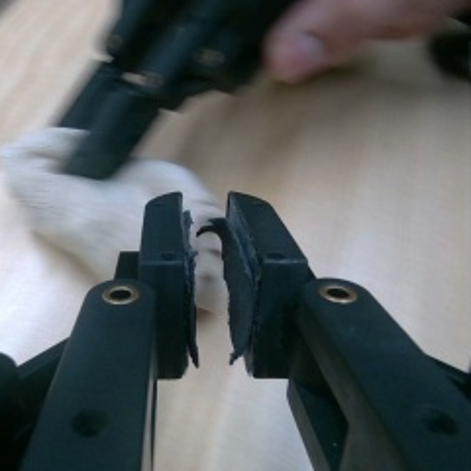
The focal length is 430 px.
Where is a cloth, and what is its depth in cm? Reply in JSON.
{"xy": [83, 212], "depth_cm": 15.1}
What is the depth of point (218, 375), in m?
0.15
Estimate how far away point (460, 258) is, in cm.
17.2
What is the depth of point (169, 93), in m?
0.14
